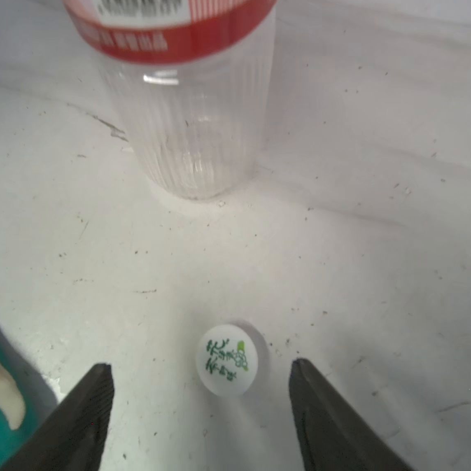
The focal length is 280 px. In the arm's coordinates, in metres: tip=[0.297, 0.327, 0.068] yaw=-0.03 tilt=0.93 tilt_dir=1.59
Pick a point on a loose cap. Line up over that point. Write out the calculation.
Loose cap: pixel (227, 360)
Going straight down, the gripper lands at: (206, 373)
Gap right in the picture ~ 0.010 m
Gap up in the picture ~ 0.005 m
Picture right, in the arm's axes = (cos(yaw), sin(yaw)) = (cos(-0.03), sin(-0.03)) = (1.000, -0.030)
Picture up, in the arm's axes = (-sin(yaw), cos(yaw)) = (0.030, 1.000)
Move = gap right * picture right + gap up * picture up = 0.010 * (1.000, -0.030) + 0.005 * (0.030, 1.000) = (0.010, 0.005) m
Goal = tip + move = (0.297, 0.327) + (0.010, 0.005) = (0.307, 0.332) m
Distance to move = sqrt(0.010**2 + 0.005**2) = 0.011 m
Lined up to begin with (within 0.02 m)? 0.011 < 0.02, so yes
